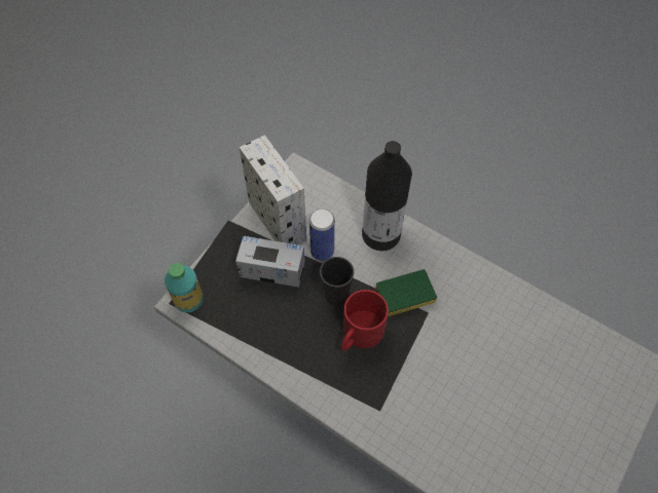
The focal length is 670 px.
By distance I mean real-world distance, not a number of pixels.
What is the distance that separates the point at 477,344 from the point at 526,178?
128.3 cm

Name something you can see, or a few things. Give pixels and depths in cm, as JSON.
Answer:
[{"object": "bottle", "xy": [386, 198], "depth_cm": 131.5}, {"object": "mug", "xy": [366, 316], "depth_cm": 140.8}, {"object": "box", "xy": [273, 192], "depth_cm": 132.0}, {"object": "can", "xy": [322, 234], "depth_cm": 138.0}]

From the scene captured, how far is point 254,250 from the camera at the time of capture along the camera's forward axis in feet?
4.62

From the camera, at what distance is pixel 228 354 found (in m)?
1.37

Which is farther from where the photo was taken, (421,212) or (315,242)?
(421,212)

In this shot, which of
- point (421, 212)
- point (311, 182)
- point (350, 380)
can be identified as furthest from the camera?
point (421, 212)

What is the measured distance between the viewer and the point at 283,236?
1429 mm

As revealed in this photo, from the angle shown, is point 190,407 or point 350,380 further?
point 190,407

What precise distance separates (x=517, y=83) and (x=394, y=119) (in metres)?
0.55

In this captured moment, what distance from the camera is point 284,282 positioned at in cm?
144.2

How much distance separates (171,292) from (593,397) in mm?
863

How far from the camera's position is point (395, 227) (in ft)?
4.65

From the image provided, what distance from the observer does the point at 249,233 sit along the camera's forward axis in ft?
4.97

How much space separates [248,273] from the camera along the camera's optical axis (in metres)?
1.44

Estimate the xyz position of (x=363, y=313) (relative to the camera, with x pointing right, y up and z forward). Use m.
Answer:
(0.072, -0.141, 1.411)

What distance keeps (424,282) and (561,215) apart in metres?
1.20

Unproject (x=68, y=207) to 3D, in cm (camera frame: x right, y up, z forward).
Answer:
(-94.1, 13.9, 242.8)

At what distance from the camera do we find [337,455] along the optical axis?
1991 millimetres
